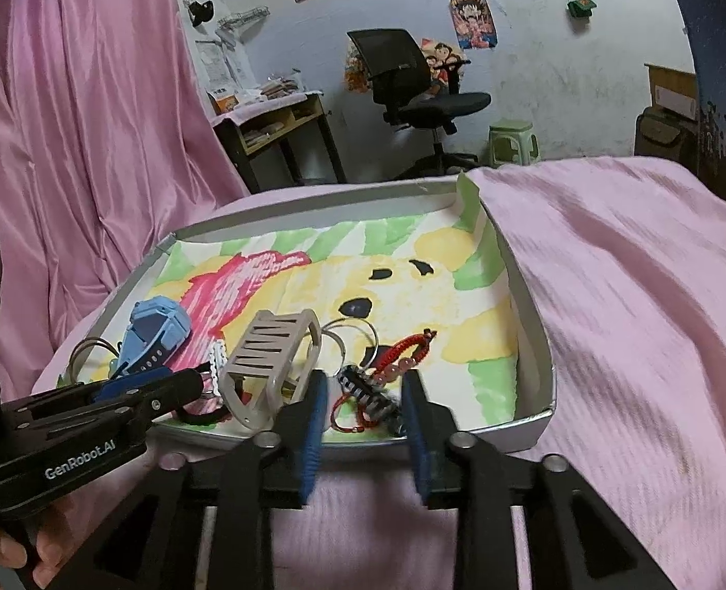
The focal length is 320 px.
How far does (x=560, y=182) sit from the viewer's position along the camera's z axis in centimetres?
28.1

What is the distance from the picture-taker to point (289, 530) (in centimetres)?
10.8

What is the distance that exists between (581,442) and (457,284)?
13.3cm

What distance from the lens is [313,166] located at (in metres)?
1.953

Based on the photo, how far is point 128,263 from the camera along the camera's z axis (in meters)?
0.630

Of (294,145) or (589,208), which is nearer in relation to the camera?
(589,208)

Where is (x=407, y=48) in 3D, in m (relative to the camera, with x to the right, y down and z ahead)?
(0.247, -1.342, 1.325)

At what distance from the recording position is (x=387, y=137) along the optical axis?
1.779m

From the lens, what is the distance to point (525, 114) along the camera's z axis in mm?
1529

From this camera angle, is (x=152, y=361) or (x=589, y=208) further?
(x=589, y=208)

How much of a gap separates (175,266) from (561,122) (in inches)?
85.09

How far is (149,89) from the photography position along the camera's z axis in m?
0.691

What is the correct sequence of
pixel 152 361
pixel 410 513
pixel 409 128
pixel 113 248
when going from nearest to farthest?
1. pixel 410 513
2. pixel 152 361
3. pixel 113 248
4. pixel 409 128

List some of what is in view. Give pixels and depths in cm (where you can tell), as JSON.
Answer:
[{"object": "pink bedspread", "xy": [642, 312]}, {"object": "red cord bracelet", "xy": [404, 353]}, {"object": "green stool", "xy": [513, 142], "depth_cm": 145.2}, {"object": "tray", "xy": [533, 364], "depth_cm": 13.3}, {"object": "desk", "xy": [275, 126], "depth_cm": 116.1}, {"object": "office chair", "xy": [409, 90], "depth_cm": 138.0}]

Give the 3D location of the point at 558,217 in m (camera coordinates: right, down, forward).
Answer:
(0.187, -0.075, 0.255)

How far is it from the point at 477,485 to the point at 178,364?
0.717 feet

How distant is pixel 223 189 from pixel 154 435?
2.812ft

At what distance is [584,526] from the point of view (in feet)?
0.145
